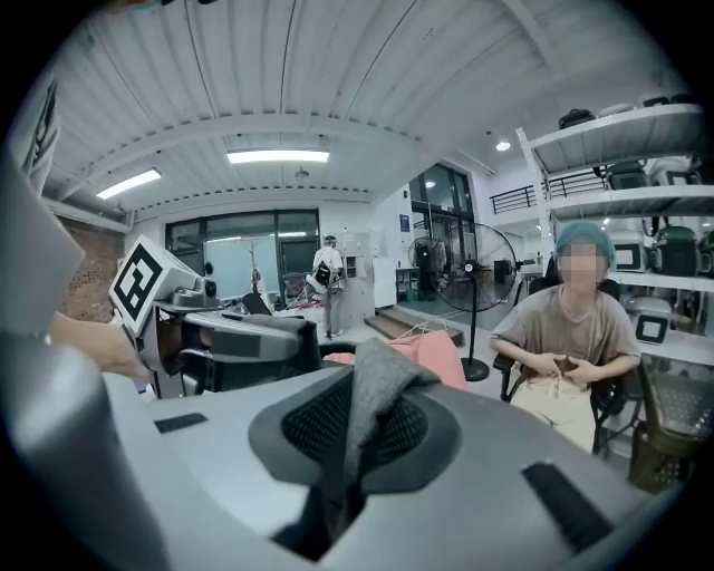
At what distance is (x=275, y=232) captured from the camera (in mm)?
3424

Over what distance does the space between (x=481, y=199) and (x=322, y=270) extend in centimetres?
703.9

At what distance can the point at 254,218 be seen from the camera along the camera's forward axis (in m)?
3.26

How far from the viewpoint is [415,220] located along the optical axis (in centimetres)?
473.9

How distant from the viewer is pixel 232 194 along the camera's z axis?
2.72 m

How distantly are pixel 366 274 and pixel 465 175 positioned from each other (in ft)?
21.20

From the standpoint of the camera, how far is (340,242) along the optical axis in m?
3.24

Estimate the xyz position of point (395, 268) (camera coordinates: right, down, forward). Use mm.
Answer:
(838, -399, 3934)

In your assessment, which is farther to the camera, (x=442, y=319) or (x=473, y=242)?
(x=442, y=319)

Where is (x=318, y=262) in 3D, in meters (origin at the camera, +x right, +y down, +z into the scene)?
(-0.671, -0.361, 2.659)

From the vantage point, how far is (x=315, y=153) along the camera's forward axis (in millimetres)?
1668

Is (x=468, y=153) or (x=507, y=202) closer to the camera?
(x=468, y=153)

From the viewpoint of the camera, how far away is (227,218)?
3037 millimetres

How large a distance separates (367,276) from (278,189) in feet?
8.63

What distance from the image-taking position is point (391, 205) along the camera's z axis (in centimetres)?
402.8

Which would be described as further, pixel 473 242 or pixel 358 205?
pixel 358 205

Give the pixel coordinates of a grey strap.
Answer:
(374, 392)

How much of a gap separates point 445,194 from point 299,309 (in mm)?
5980
